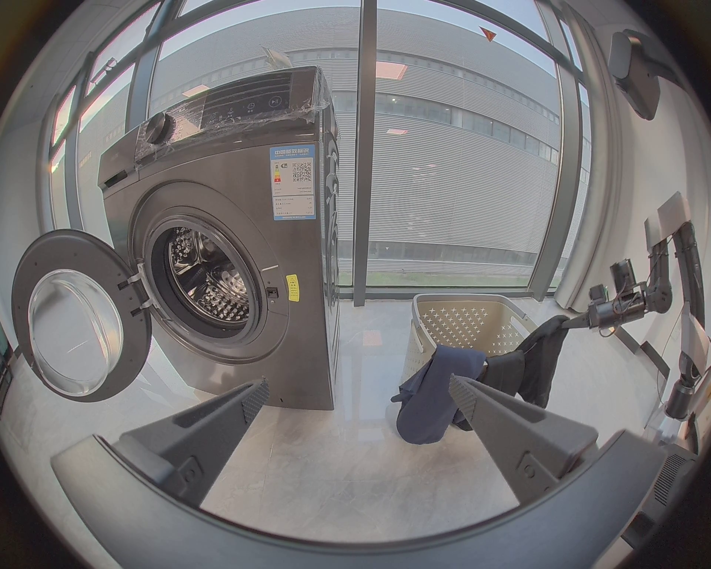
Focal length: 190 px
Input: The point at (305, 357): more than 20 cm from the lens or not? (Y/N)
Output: Y
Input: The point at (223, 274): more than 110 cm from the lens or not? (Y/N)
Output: N
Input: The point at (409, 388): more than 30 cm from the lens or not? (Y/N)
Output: Y
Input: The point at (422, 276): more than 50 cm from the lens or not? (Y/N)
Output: Y
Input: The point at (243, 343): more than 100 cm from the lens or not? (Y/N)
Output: N
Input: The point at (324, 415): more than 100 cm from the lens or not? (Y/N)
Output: N
